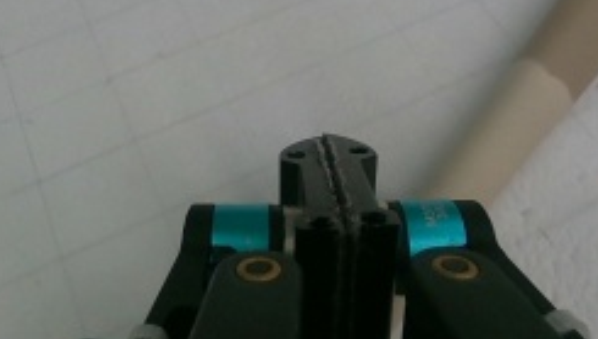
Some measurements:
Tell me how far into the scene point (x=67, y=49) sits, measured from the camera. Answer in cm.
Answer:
It's about 13.4 cm away.
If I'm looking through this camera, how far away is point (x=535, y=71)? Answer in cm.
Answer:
Around 12.8 cm.
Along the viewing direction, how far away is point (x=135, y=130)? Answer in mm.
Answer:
Point (x=135, y=130) sits about 124 mm away.
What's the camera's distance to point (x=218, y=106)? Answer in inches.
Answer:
About 5.0 in from the camera.
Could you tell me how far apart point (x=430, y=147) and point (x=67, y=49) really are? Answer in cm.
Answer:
I get 9.4 cm.
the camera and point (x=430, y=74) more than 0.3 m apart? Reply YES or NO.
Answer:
NO
